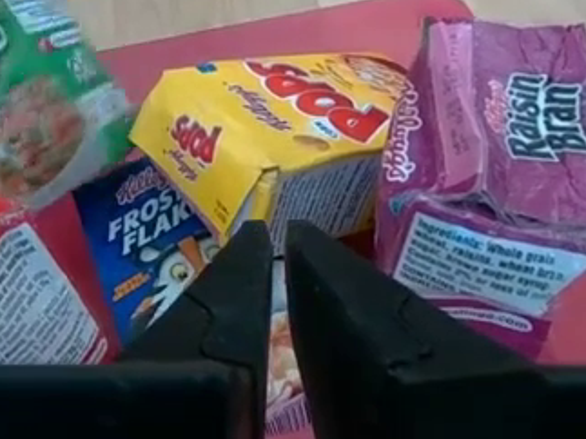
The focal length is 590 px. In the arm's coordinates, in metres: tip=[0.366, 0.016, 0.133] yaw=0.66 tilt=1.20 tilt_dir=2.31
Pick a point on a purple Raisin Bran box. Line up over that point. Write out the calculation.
Purple Raisin Bran box: at (503, 140)
Going straight down, the gripper lands: below the image
Gap right in the image ≈ 0.053 m
Gap up in the image ≈ 0.030 m
Image right, in the arm's axes = (cos(yaw), sin(yaw)) = (cos(0.66), sin(0.66)) = (0.790, 0.613)
Image up, in the arm's axes = (-sin(yaw), cos(yaw)) = (-0.613, 0.790)
Move = gap right × image right + gap up × image up = 0.053 × (0.790, 0.613) + 0.030 × (-0.613, 0.790) = (0.023, 0.056) m
Target = tip + move = (0.366, 0.016) + (0.023, 0.056) = (0.389, 0.072) m
Distance to move = √(0.023² + 0.056²) = 0.061 m
Lined up to begin with (within 0.02 m)? 0.061 ≥ 0.02, so no
